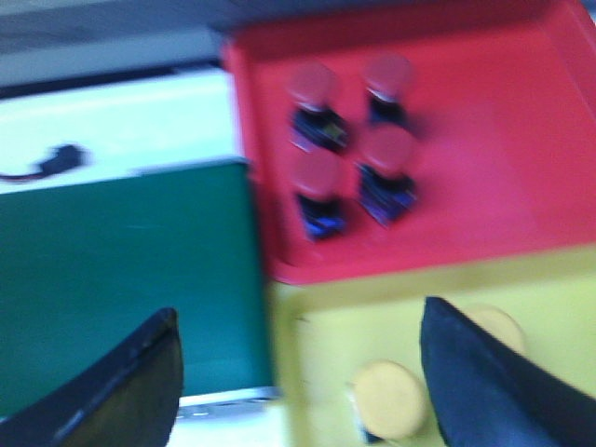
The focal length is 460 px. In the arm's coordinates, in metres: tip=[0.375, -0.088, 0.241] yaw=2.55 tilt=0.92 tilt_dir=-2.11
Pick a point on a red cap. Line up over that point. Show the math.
Red cap: pixel (315, 176)
Going straight down, the gripper lands at: (329, 439)
Error right in the picture ≈ 0.000 m
Error up in the picture ≈ 0.147 m
Picture right, in the arm's axes = (cos(yaw), sin(yaw)) = (cos(2.55), sin(2.55)) = (-0.830, 0.558)
Picture up, in the arm's axes = (-sin(yaw), cos(yaw)) = (-0.558, -0.830)
Move = error right · picture right + error up · picture up = 0.000 · (-0.830, 0.558) + 0.147 · (-0.558, -0.830) = (-0.082, -0.122) m
Goal = tip + move = (0.375, -0.088) + (-0.082, -0.122) = (0.293, -0.210) m
Length of the move = √((-0.082)² + (-0.122)²) = 0.147 m
Lined up before the move (within 0.02 m)? 0.147 ≥ 0.02, so no
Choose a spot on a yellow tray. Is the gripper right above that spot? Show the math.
Yellow tray: pixel (331, 326)
Going straight down, the gripper lands at: (329, 439)
Error right in the picture ≈ 0.006 m
Error up in the picture ≈ 0.073 m
Picture right, in the arm's axes = (cos(yaw), sin(yaw)) = (cos(2.55), sin(2.55)) = (-0.830, 0.558)
Picture up, in the arm's axes = (-sin(yaw), cos(yaw)) = (-0.558, -0.830)
Move = error right · picture right + error up · picture up = 0.006 · (-0.830, 0.558) + 0.073 · (-0.558, -0.830) = (-0.046, -0.057) m
Goal = tip + move = (0.375, -0.088) + (-0.046, -0.057) = (0.329, -0.145) m
Length of the move = √((-0.046)² + (-0.057)²) = 0.073 m
Lined up (within 0.02 m)? 0.073 ≥ 0.02, so no
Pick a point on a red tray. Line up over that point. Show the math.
Red tray: pixel (501, 101)
Going straight down, the gripper lands at: (329, 439)
Error right in the picture ≈ 0.169 m
Error up in the picture ≈ 0.272 m
Picture right, in the arm's axes = (cos(yaw), sin(yaw)) = (cos(2.55), sin(2.55)) = (-0.830, 0.558)
Picture up, in the arm's axes = (-sin(yaw), cos(yaw)) = (-0.558, -0.830)
Move = error right · picture right + error up · picture up = 0.169 · (-0.830, 0.558) + 0.272 · (-0.558, -0.830) = (-0.292, -0.131) m
Goal = tip + move = (0.375, -0.088) + (-0.292, -0.131) = (0.083, -0.219) m
Length of the move = √((-0.292)² + (-0.131)²) = 0.320 m
Lined up before the move (within 0.02 m)? 0.320 ≥ 0.02, so no
